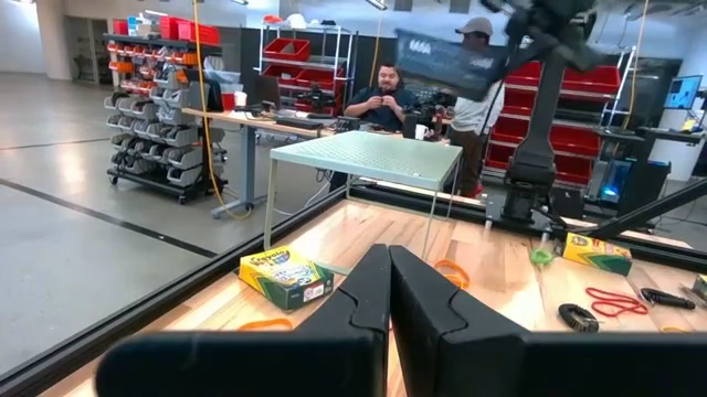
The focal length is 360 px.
### How far into the scene is the point at [22, 204], counting from the camera? (in m) Reply in plain English.
The point at [22, 204] appears at a camera distance of 2.50 m.

### Calculate the distance from the point at [27, 158] to the point at [518, 39]. (in m) Reply in plain English.
distance from the point at [27, 158] to the point at [518, 39] is roughly 4.55 m

### What is the Euclidean distance between the point at [77, 68] and the point at [22, 204]? (in m) Reply in plain English.
From the point at [77, 68] to the point at [22, 204] it is 3.75 m.

### Estimate how far from the lens the point at [77, 68] is. (in m) Reply in plain English.
The camera is separated from the point at [77, 68] by 5.18 m.

### the point at [518, 39] further than 0.23 m from cam
yes

### How far is the point at [51, 73] from me, looking through this camera? (in m) Reply in plain English.
The distance from the camera to the point at [51, 73] is 5.05 m.

### Please compute the straight-line distance between the point at [260, 93] and the point at [417, 162]. (in m) Reply in plain English.
The real-world distance between the point at [260, 93] and the point at [417, 162] is approximately 2.70 m.

### Tell me the distance from the viewpoint to the point at [260, 93]. (in m) Reply in plain English.
The distance from the camera to the point at [260, 93] is 2.92 m.

